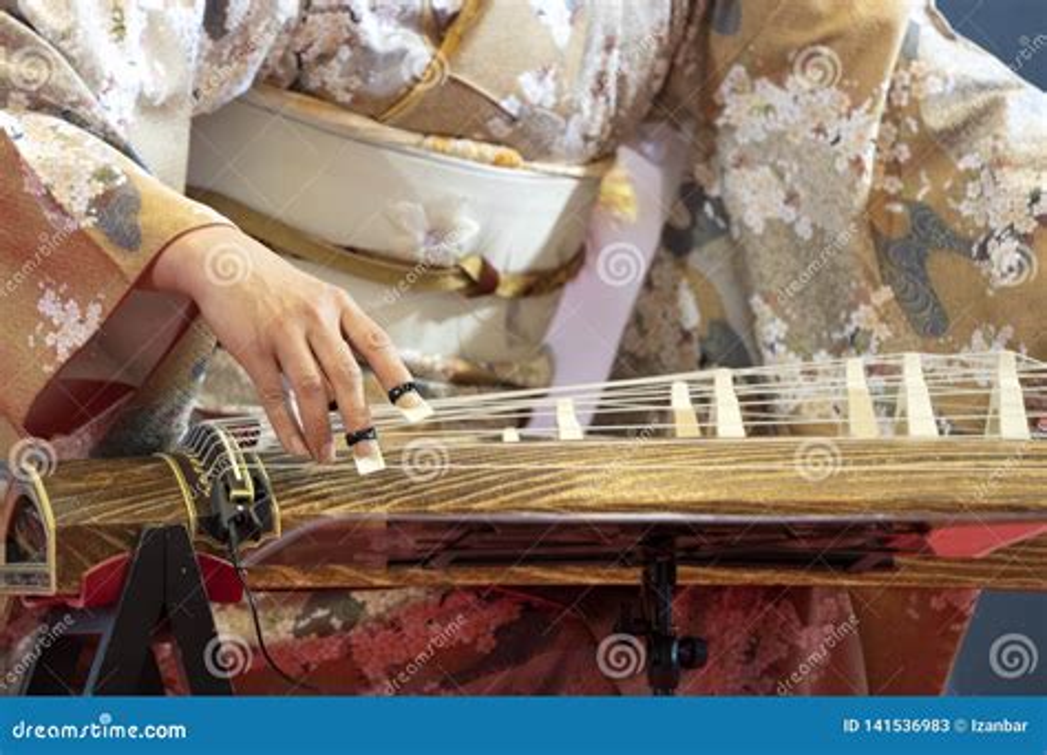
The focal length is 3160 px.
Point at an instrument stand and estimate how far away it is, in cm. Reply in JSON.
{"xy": [135, 630], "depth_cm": 187.4}
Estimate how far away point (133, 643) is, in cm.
187.4
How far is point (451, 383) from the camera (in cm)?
255.2
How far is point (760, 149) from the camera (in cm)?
264.3
